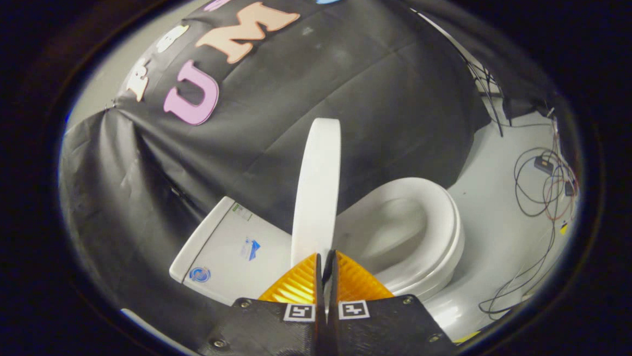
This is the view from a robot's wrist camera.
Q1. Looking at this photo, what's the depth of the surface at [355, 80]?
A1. 0.528 m

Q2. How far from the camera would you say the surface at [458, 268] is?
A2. 0.331 m

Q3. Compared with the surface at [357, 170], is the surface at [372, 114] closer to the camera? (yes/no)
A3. yes

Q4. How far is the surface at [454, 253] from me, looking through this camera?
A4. 0.205 m

